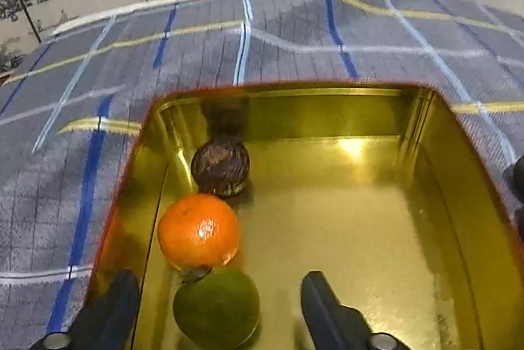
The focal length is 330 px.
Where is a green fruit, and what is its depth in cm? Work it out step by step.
Location: (216, 308)
Edge pixels: (180, 331), (259, 296)
Apparent size = √((259 - 180)² + (331 - 296)²) = 86 px
True size ≈ 3.5 cm
Depth = focal length × true size / apparent size = 330 × 3.5 / 86 = 13.4 cm
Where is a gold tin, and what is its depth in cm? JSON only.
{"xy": [459, 202], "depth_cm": 14.4}
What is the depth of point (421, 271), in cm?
14.6
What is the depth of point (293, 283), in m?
0.157
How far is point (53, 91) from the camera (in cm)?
33.1
